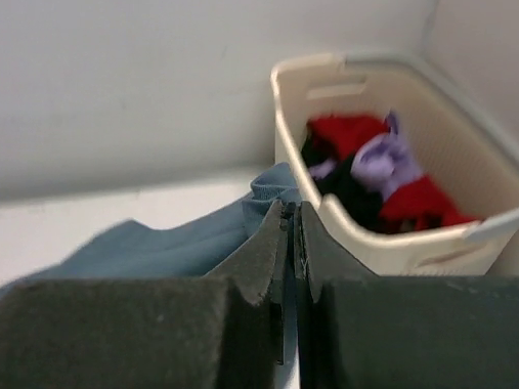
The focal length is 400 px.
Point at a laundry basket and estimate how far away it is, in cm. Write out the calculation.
Pixel: (490, 178)
Opposite edges: (289, 60), (496, 258)
Size in the image = sqrt((496 - 289)^2 + (258 - 60)^2) = 286 px
Physical size ≈ 41.2 cm
Depth = focal length * physical size / size in the image = 400 * 41.2 / 286 = 57.6 cm
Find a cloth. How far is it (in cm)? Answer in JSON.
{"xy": [420, 202], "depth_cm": 54.3}
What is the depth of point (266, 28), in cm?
61.1
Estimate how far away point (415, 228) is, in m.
0.53
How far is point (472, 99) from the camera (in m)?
0.60
